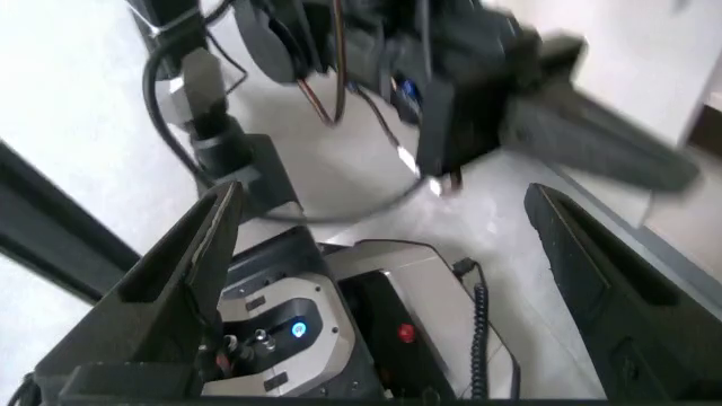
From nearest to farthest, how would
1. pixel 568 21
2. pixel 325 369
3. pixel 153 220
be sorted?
pixel 325 369 < pixel 568 21 < pixel 153 220

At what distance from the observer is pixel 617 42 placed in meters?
0.512

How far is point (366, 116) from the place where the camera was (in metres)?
0.831

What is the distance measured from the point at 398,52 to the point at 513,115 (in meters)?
0.068

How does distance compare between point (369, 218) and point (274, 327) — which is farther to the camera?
point (369, 218)

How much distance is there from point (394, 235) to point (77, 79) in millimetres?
723

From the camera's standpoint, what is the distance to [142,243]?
862 millimetres

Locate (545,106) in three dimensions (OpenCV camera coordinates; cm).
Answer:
(8.4, -4.2, 16.6)

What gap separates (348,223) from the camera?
3.389 feet

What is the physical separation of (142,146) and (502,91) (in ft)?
2.406

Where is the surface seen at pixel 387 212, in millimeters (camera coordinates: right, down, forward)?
(74, 33, 1001)

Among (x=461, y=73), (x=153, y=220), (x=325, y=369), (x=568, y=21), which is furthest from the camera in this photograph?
(x=153, y=220)

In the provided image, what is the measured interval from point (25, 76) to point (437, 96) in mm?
742

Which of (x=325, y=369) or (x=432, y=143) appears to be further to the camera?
(x=325, y=369)

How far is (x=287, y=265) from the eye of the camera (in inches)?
21.00

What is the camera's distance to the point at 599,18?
517mm

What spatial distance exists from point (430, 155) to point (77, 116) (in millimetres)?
732

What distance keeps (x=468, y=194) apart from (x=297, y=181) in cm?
43.2

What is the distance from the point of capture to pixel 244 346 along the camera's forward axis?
465mm

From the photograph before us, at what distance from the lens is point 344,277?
27.10 inches

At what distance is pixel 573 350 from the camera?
68.0 cm

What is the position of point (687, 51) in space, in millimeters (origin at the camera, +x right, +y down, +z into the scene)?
(385, -175, 433)

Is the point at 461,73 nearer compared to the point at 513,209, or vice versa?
the point at 461,73
